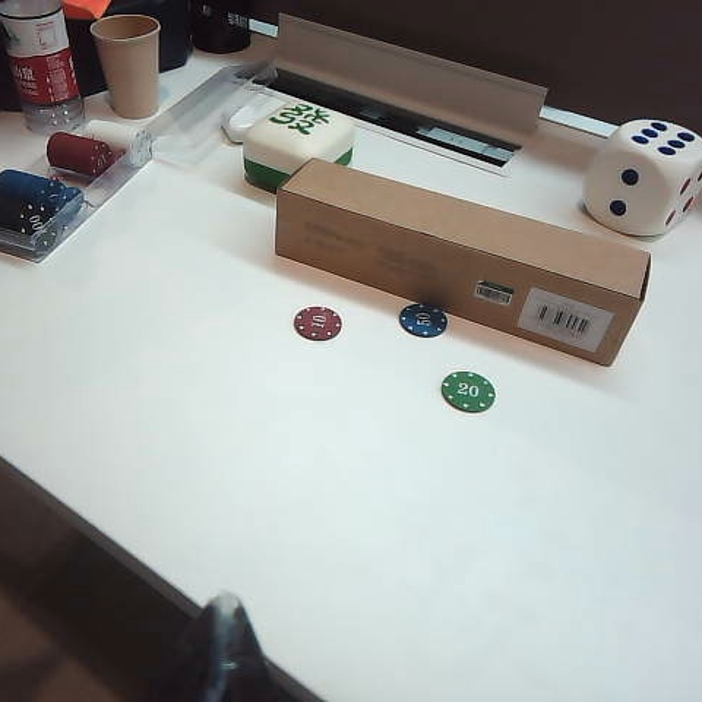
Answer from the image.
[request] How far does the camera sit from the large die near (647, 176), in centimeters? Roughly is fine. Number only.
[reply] 60
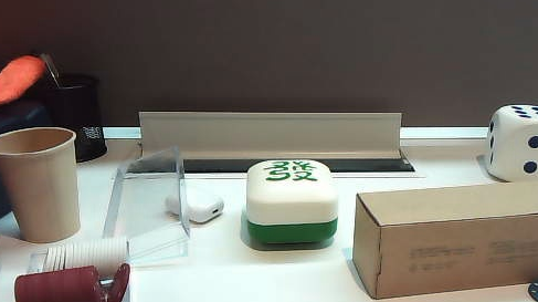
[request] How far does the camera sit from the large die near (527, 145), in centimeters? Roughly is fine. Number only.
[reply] 61
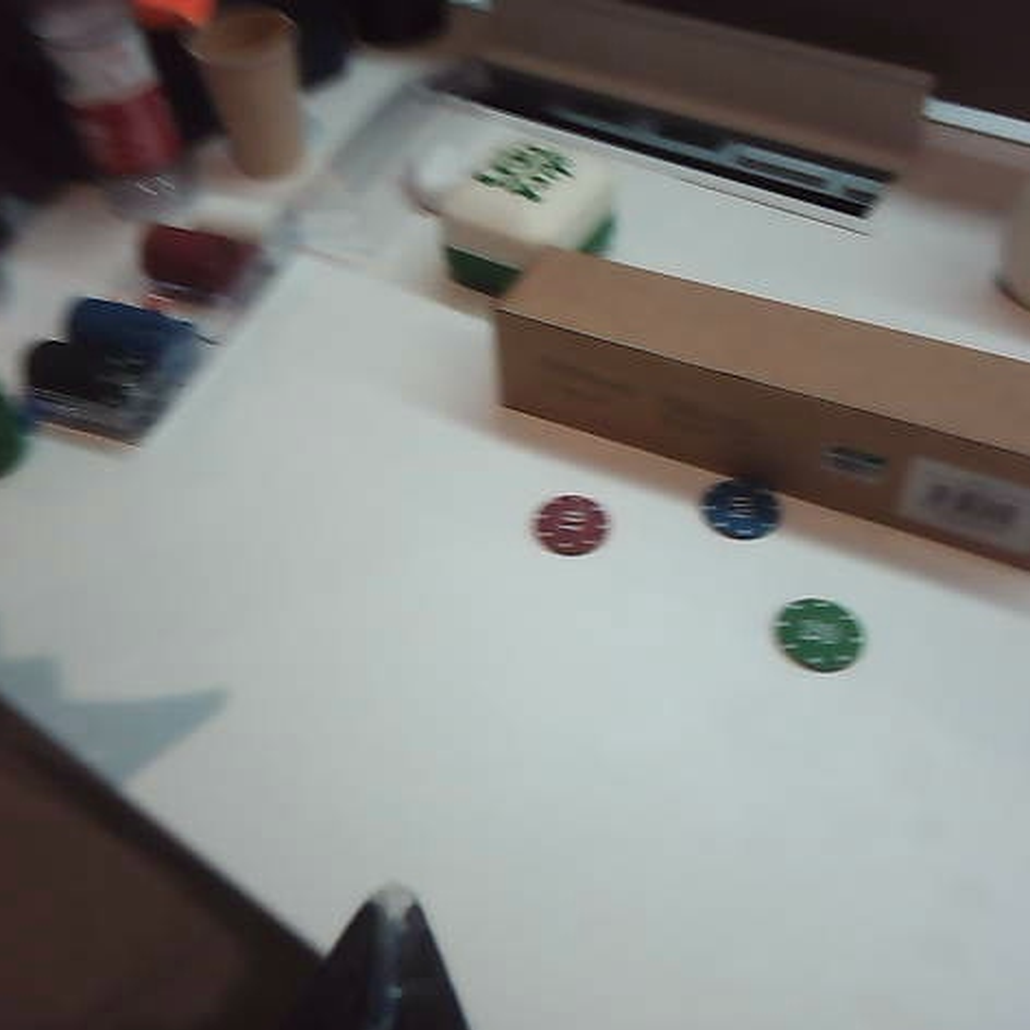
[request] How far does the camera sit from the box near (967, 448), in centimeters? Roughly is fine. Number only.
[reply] 44
